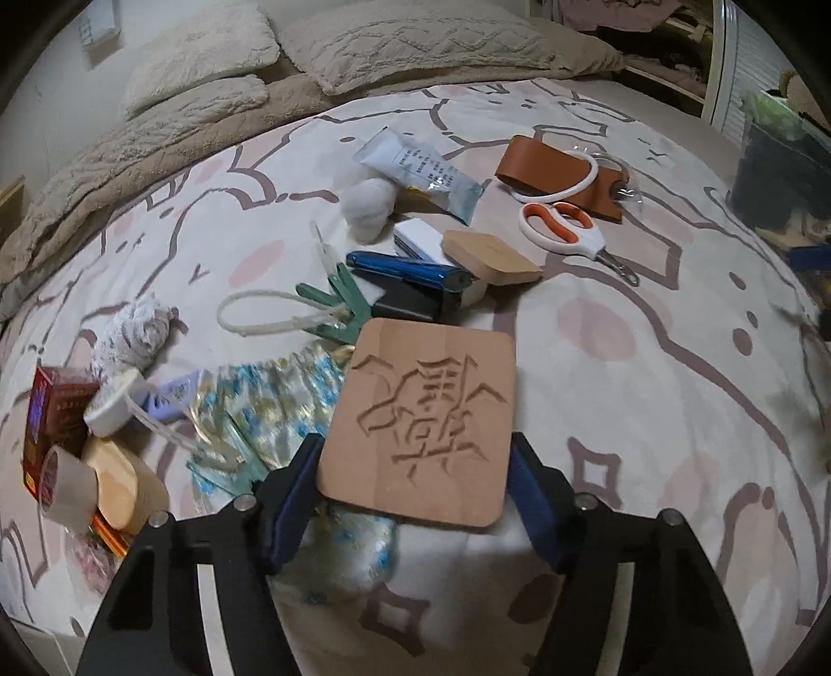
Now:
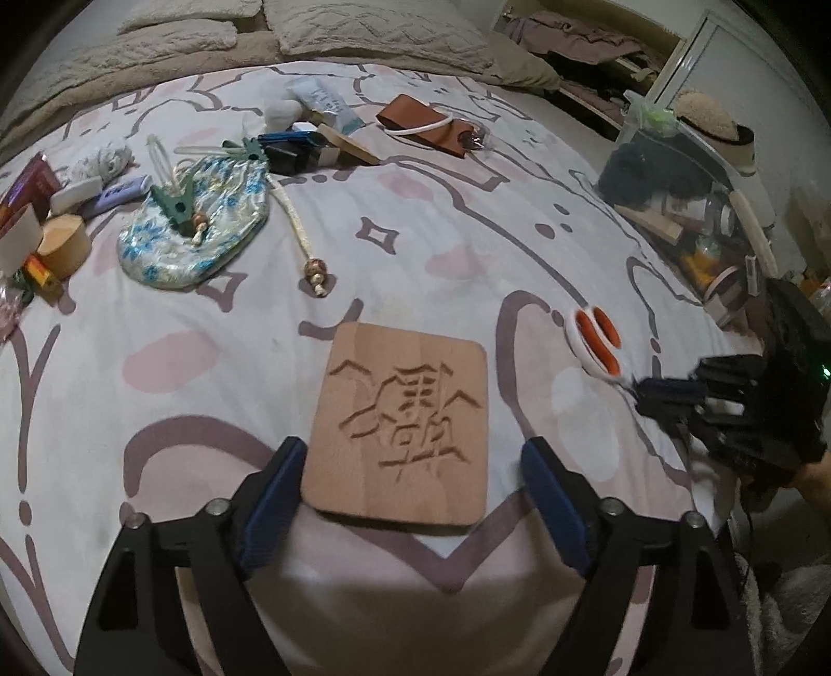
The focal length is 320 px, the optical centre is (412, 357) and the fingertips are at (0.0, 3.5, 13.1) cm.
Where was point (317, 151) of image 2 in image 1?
[456, 295]
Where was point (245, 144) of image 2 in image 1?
[334, 288]
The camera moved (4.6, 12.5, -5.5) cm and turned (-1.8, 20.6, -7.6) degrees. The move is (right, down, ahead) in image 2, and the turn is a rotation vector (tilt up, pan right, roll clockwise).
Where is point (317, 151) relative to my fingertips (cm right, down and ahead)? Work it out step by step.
In image 1: (456, 295)
Lens distortion: too large to triangulate
Depth by eye ~ 20.6 cm
Right of the camera ~ -7.5 cm
Down from the camera ~ -16.2 cm
From the fingertips = (right, down, depth) - fingertips = (-7.5, -16.2, 20.6) - (0.0, 3.5, 13.1) = (-7.5, -19.7, 7.5) cm
Would the fingertips close on that exact spot? no
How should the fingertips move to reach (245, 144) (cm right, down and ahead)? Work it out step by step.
In image 1: (334, 288)
Lens distortion: too large to triangulate
Depth by eye ~ 18.6 cm
Right of the camera ~ -13.2 cm
Down from the camera ~ -16.8 cm
From the fingertips = (right, down, depth) - fingertips = (-13.2, -16.8, 18.6) - (0.0, 3.5, 13.1) = (-13.2, -20.3, 5.5) cm
Would the fingertips close on that exact spot? no
